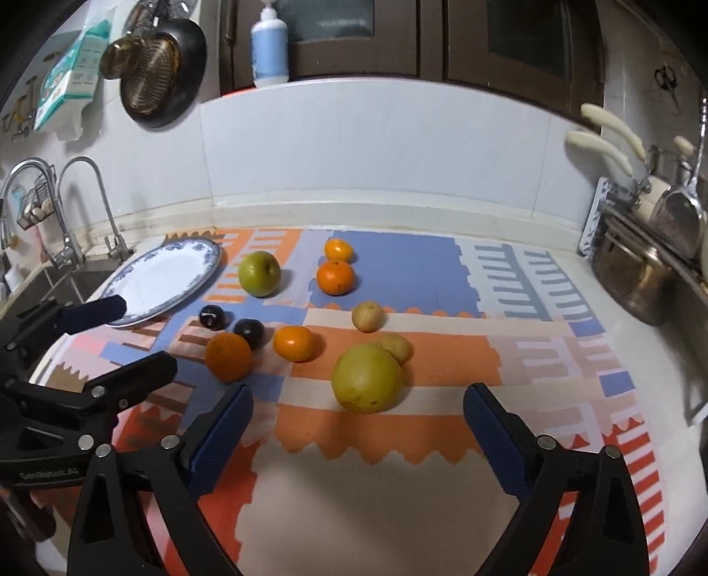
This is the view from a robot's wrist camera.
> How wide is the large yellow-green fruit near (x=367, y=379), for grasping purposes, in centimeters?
4.9 cm
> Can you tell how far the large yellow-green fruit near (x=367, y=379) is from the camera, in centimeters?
Estimated at 16.7 cm.
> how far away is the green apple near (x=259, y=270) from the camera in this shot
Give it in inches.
Roughly 10.6 in.
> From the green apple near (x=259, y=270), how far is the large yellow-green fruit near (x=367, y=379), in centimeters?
Around 17.0 cm, point to point.
